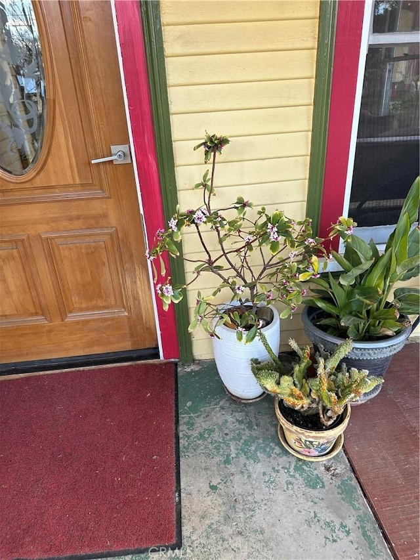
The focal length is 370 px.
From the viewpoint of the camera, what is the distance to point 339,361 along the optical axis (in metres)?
1.57

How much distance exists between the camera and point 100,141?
176cm

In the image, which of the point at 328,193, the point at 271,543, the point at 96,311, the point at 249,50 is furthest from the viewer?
the point at 96,311

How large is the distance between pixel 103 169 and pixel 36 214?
0.42 metres

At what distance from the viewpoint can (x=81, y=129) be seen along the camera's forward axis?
173 cm

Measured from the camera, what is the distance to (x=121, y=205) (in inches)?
74.4

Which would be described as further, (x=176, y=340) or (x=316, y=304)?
(x=176, y=340)

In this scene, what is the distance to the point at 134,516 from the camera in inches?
55.4

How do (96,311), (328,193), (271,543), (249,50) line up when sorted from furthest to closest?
(96,311) → (328,193) → (249,50) → (271,543)

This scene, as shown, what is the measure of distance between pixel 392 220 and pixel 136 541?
190 centimetres

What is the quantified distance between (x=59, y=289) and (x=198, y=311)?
937 millimetres

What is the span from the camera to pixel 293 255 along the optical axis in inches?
61.3

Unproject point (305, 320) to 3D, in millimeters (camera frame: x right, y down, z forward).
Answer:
(467, 199, 1822)

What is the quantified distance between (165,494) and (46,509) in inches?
18.1

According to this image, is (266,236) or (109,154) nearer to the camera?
(266,236)

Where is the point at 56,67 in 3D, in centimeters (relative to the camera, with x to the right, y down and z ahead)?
(-67, -92, 162)

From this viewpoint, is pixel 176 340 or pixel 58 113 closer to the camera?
pixel 58 113

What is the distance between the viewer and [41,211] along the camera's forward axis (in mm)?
1869

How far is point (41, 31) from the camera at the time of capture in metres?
1.57

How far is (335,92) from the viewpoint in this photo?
1.62 metres

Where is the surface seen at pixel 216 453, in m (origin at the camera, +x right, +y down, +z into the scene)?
(0.03, 0.76, 1.63)

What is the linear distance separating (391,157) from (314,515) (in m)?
1.64

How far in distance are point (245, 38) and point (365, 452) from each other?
1801 mm
